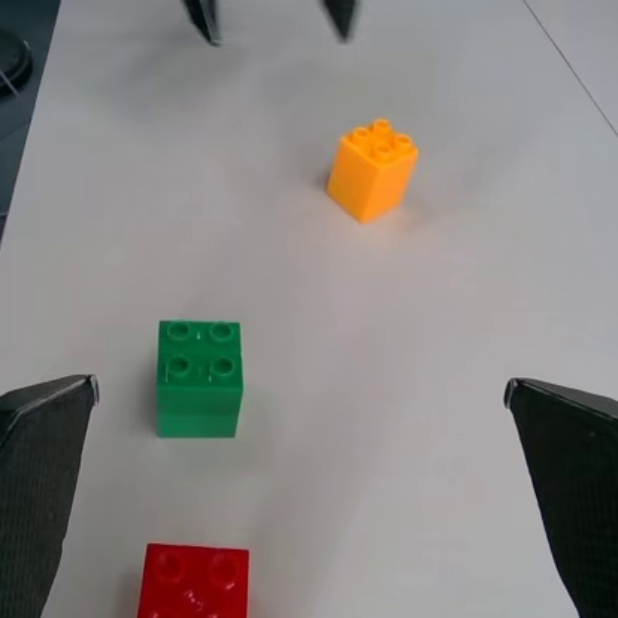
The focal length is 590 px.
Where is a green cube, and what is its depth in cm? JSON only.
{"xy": [200, 388], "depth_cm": 20.5}
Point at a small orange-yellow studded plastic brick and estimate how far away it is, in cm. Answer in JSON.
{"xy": [375, 160], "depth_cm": 29.0}
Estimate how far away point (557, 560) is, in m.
0.09
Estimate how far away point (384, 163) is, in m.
0.29
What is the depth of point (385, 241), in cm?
31.3
